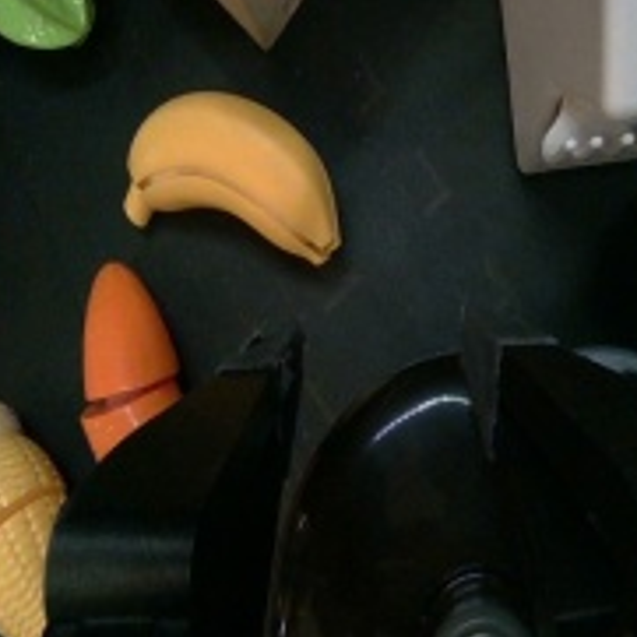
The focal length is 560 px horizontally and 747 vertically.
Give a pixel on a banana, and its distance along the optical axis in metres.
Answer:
[237,174], 0.196 metres

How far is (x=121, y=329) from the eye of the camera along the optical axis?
0.21 m

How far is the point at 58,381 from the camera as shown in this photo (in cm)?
23.9

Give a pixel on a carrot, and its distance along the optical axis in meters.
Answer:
[121, 343], 0.204 meters

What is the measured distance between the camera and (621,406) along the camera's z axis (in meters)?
0.09

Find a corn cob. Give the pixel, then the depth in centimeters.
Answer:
(1, 519), 20.4 centimeters

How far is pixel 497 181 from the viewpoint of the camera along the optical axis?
19.9 centimetres

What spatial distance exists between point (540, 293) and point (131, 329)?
5.83 inches

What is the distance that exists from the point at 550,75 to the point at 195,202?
0.13 m

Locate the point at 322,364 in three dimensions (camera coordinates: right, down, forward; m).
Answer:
(0.002, 0.013, 0.211)

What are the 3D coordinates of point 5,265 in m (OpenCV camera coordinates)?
(-0.137, -0.018, 0.250)

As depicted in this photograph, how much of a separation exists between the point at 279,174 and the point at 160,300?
7.1 centimetres

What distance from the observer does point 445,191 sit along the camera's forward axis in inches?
8.02

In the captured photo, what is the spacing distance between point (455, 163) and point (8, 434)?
0.618 ft

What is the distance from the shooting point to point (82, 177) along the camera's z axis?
0.800 ft

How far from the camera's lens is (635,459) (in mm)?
75

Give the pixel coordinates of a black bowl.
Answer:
[434, 585]

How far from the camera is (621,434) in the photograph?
3.18 inches

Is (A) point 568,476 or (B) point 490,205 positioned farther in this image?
(B) point 490,205

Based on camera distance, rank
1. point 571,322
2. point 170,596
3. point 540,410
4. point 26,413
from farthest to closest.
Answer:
point 26,413, point 571,322, point 540,410, point 170,596

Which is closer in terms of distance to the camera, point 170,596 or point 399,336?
point 170,596
